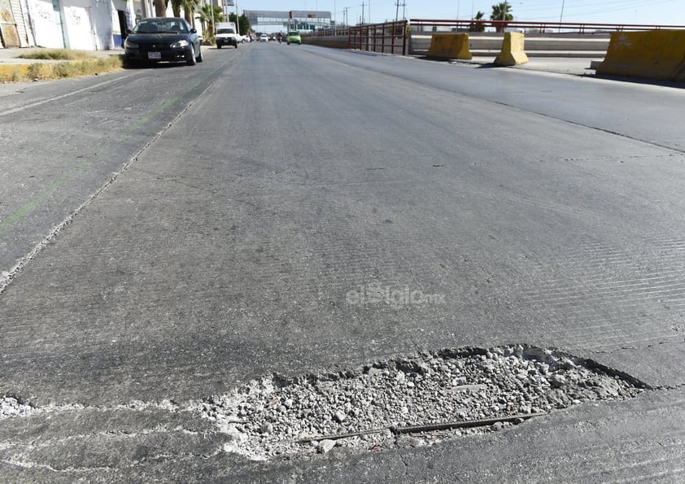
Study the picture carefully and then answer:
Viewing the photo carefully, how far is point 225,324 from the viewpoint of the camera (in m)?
2.25

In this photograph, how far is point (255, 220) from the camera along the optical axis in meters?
3.48

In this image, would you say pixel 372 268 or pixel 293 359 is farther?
pixel 372 268

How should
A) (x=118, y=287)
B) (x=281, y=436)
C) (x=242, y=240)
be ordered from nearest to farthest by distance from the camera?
(x=281, y=436), (x=118, y=287), (x=242, y=240)

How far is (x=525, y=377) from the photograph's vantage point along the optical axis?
194 cm

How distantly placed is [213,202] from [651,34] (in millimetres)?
15273

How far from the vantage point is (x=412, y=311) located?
2.37m

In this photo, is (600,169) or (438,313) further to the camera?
(600,169)

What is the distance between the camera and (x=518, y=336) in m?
2.17

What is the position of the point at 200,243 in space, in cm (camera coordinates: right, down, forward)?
(-86, 1, 311)

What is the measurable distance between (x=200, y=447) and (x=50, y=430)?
1.66 feet

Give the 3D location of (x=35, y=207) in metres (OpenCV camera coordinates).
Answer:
(-2.20, -0.25, 3.67)

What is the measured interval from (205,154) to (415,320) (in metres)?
3.63

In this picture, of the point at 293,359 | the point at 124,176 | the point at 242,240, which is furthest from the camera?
the point at 124,176

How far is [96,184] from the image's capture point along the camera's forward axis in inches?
167

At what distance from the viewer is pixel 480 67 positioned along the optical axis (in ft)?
63.2

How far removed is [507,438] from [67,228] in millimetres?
2946

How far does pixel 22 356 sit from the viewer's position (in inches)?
80.0

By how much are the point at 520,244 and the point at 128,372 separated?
229cm

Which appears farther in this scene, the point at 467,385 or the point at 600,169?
the point at 600,169

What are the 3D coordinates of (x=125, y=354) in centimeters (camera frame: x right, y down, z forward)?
(-87, 45, 205)

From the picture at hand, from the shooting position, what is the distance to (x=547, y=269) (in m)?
2.79

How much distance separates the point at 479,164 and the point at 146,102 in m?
6.30
